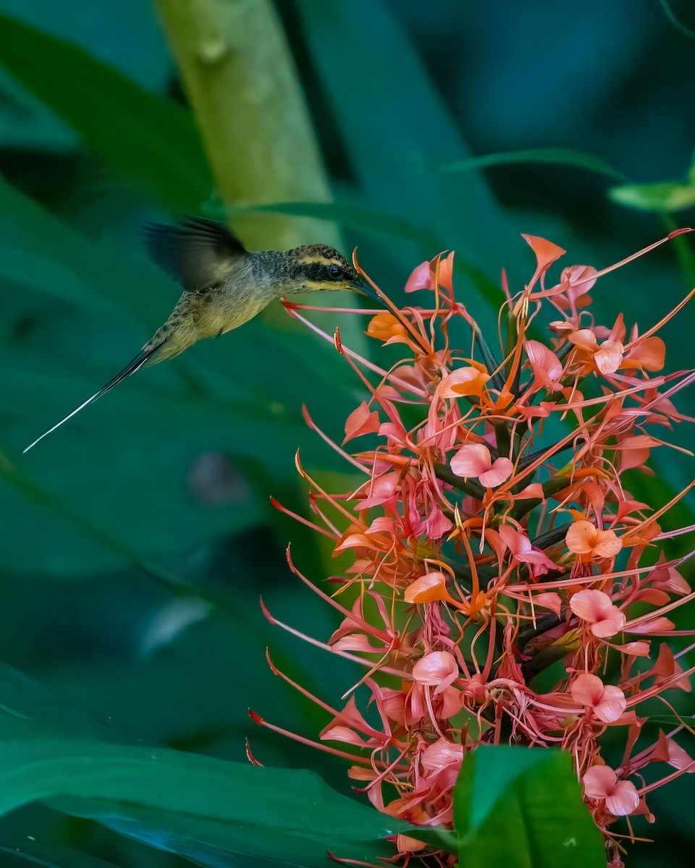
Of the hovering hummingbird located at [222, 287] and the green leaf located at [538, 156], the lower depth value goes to the hovering hummingbird.
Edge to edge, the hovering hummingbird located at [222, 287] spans 42mm.
